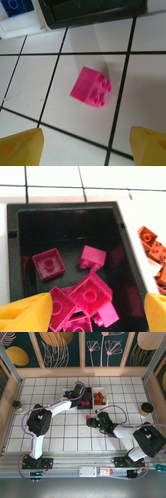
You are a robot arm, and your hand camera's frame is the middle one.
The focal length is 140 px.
where's the black bin @ [12, 218] from the tool tip, lateral vertical and depth
Report lengths in inches. Leave out the unit. Use signs: + is right and up and forward. -> (-3.1, 1.7, 2.2)
hmm, the orange-brown bricks @ [158, 254]... left of my hand or right? -> right
How far must you still advance to be level with the orange-brown bricks @ [158, 254]? Report lengths in inches. Leave out the unit. -> 5.1
